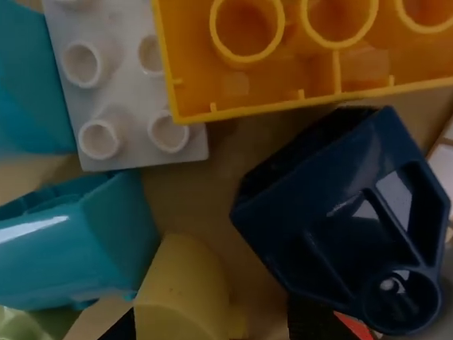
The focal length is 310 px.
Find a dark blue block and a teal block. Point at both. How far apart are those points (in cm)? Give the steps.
Dark blue block: pixel (346, 223), depth ≈ 5.5 cm
Teal block: pixel (68, 243), depth ≈ 5.7 cm
Offset across the image ≈ 5.1 cm
Depth offset = 5.7 − 5.5 = 0.2 cm
Total distance = √(offset across the image² + depth offset²) = √(5.1² + 0.2²) = 5.1 cm
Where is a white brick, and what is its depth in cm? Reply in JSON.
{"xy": [126, 95], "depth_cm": 6.8}
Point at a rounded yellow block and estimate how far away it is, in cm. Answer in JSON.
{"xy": [181, 306], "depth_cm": 6.1}
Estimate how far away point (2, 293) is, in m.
0.063
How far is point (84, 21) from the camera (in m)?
0.065
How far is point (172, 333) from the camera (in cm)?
6.1
